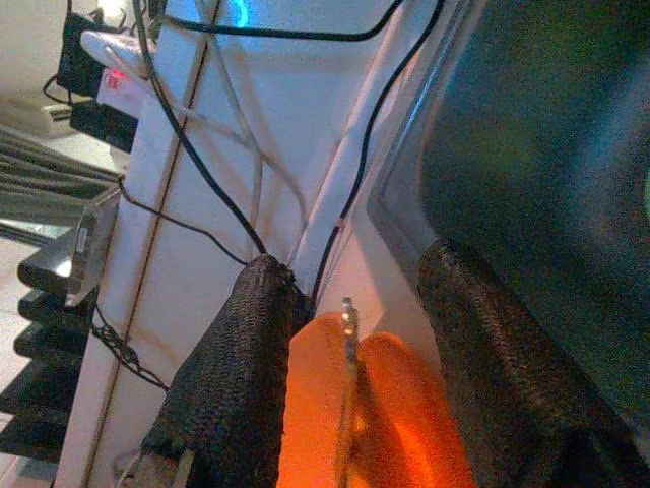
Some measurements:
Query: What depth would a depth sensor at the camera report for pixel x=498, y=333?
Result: Close to 2.7 inches.
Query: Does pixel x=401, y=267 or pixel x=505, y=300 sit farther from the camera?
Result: Probably pixel x=401, y=267.
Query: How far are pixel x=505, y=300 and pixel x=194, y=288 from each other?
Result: Around 18.3 inches, point to point.
